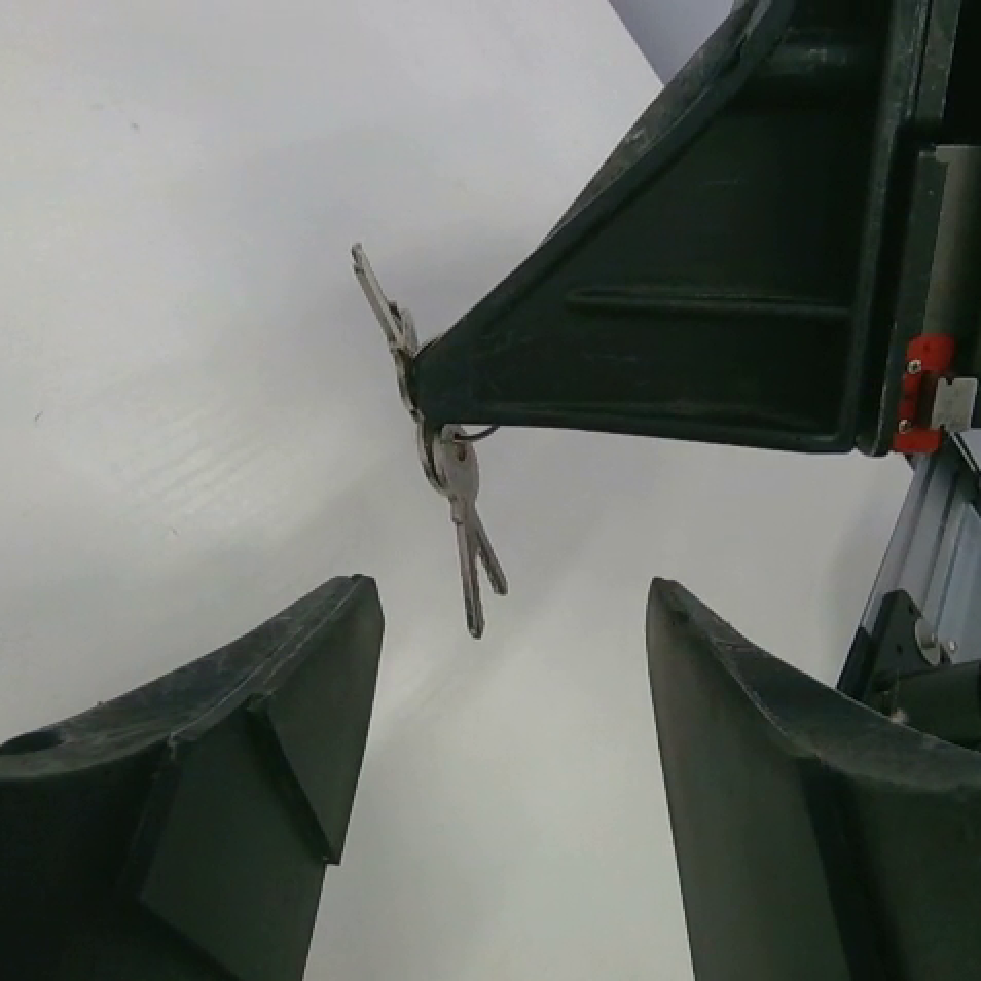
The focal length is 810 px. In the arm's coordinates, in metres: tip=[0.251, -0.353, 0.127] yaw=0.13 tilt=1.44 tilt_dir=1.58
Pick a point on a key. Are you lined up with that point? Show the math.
Key: at (455, 457)
Spot straight below the gripper: (256, 710)
Error right in the picture ≈ -0.003 m
Error up in the picture ≈ 0.036 m
Picture right, in the arm's axes = (cos(yaw), sin(yaw)) = (cos(0.13), sin(0.13)) = (0.992, 0.130)
Picture up, in the arm's axes = (-sin(yaw), cos(yaw)) = (-0.130, 0.992)
Move = error right × picture right + error up × picture up = -0.003 × (0.992, 0.130) + 0.036 × (-0.130, 0.992) = (-0.008, 0.035) m
New position = tip + move = (0.251, -0.353) + (-0.008, 0.035) = (0.243, -0.318) m
Length of the move = √((-0.008)² + 0.035²) = 0.036 m
Lined up (within 0.02 m)? 0.036 ≥ 0.02, so no
